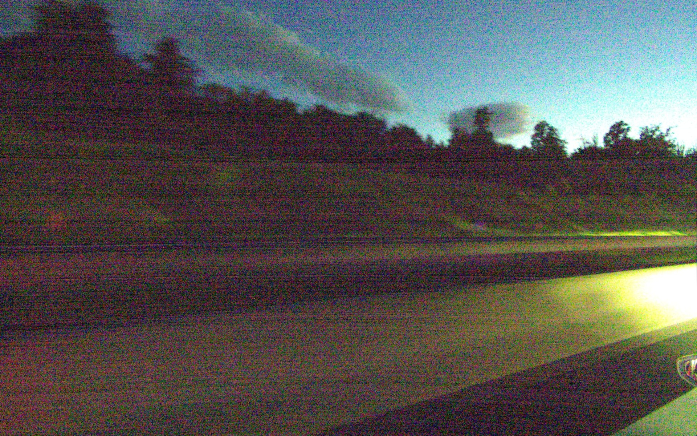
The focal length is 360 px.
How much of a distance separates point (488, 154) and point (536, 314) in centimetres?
7623

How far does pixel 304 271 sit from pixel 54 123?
51.2 metres

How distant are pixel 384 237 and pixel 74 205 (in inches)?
734

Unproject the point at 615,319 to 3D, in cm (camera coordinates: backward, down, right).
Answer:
(-482, 128, 357)

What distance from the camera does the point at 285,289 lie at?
4.05 meters

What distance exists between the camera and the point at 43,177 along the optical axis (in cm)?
2181

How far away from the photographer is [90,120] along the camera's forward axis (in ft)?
146

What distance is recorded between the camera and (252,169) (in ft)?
101

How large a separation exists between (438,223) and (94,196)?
84.4 ft

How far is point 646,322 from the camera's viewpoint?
521 centimetres

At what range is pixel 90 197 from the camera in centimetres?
2146

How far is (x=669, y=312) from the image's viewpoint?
562cm

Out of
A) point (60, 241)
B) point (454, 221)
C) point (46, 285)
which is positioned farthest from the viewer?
point (454, 221)

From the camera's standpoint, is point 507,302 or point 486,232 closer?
point 507,302

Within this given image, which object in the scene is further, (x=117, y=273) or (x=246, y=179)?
(x=246, y=179)

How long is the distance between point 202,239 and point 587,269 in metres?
17.9

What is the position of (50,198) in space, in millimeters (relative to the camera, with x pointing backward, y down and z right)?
(-20320, -1204, -17091)

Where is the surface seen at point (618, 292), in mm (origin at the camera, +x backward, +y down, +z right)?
(-5120, 991, 3822)

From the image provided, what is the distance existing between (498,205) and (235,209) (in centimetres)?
3120

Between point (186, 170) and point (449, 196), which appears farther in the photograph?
point (449, 196)

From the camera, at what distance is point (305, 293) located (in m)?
3.87

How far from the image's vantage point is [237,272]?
4.07m

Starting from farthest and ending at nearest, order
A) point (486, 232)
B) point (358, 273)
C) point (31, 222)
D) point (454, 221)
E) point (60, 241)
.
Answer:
1. point (454, 221)
2. point (486, 232)
3. point (31, 222)
4. point (60, 241)
5. point (358, 273)
